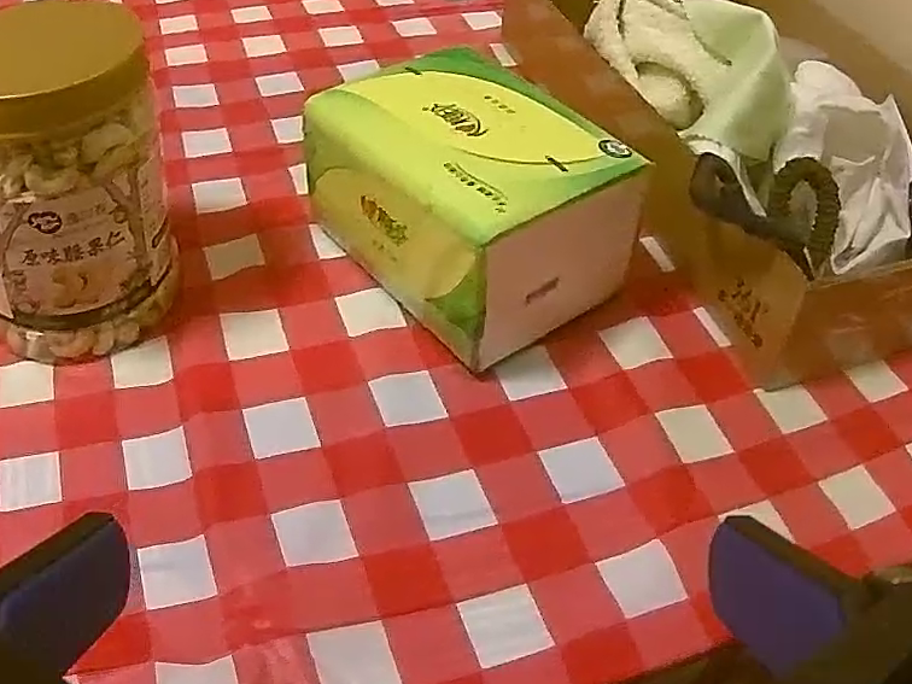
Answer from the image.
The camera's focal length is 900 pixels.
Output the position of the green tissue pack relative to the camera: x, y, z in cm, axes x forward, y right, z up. (34.0, 2.1, 4.0)
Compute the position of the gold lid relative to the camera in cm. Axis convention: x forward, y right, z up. (31.4, -14.4, 8.9)
